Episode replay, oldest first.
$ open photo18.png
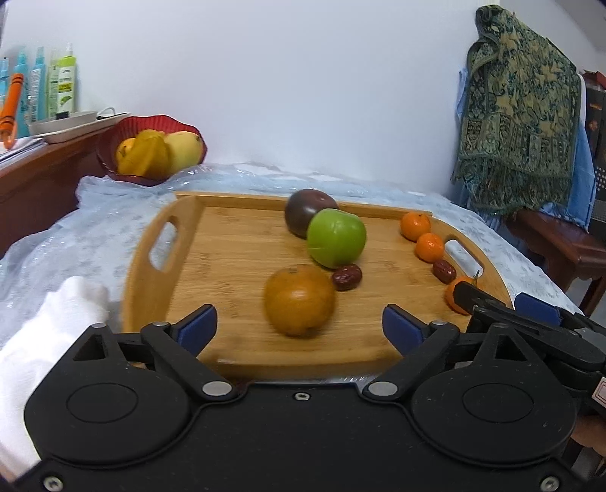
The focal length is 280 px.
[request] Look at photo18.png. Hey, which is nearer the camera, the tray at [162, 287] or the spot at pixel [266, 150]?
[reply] The tray at [162, 287].
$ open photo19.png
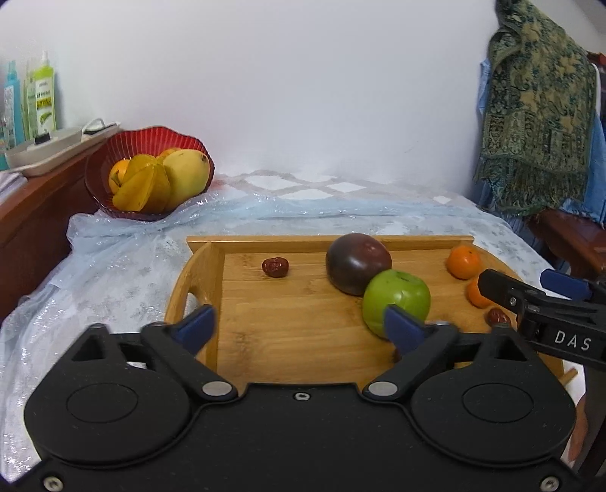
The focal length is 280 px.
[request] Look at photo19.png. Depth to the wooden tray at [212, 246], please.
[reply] 0.293 meters.
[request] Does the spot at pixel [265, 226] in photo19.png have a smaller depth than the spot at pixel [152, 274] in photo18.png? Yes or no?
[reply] No.
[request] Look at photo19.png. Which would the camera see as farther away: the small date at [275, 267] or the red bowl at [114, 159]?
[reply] The red bowl.
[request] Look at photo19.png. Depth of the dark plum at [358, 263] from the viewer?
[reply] 0.250 meters.
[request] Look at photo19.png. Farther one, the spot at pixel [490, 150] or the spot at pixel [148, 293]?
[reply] The spot at pixel [490, 150].
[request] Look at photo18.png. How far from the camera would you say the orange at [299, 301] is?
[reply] 0.179 meters.
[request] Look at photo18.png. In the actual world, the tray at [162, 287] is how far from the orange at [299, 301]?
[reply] 0.116 meters.
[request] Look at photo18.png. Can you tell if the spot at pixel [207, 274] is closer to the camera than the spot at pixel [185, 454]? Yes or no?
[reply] No.
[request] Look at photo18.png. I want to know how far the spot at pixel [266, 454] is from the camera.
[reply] 0.041 meters.
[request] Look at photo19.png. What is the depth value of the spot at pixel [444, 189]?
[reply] 0.710 meters.
